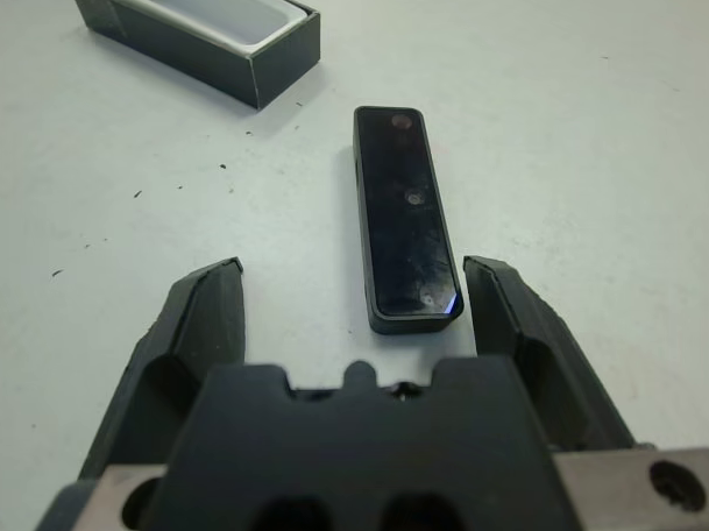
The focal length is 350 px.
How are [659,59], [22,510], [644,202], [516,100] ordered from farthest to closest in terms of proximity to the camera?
1. [659,59]
2. [516,100]
3. [644,202]
4. [22,510]

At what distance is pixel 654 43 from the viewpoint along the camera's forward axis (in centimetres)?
21.0

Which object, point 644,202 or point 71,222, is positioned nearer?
point 71,222

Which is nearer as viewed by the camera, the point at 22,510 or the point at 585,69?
the point at 22,510

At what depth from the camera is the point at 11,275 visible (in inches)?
4.37

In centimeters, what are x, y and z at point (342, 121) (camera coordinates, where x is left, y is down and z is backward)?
(0.5, -6.3, -15.5)

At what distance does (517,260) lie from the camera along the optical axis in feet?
0.42

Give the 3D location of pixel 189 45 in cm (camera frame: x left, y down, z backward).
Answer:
(6.8, -9.0, -14.9)

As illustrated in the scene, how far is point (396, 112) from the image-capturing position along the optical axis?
0.14 metres

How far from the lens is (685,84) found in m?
0.19

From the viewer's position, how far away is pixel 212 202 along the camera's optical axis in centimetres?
12.9

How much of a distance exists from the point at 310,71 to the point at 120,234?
0.363ft

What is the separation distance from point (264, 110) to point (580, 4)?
0.22m

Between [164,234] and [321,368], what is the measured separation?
0.234ft

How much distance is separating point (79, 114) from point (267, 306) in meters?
0.12

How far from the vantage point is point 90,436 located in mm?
91

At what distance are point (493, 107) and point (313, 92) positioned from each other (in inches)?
3.34

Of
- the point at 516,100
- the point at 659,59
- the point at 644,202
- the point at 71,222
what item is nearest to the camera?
the point at 71,222

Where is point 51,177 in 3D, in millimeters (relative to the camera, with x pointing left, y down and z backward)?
(110, -32, -130)

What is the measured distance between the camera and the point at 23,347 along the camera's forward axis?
101 millimetres

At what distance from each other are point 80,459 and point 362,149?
0.12 meters

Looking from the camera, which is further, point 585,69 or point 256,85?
point 585,69

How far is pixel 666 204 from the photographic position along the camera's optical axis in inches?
5.75
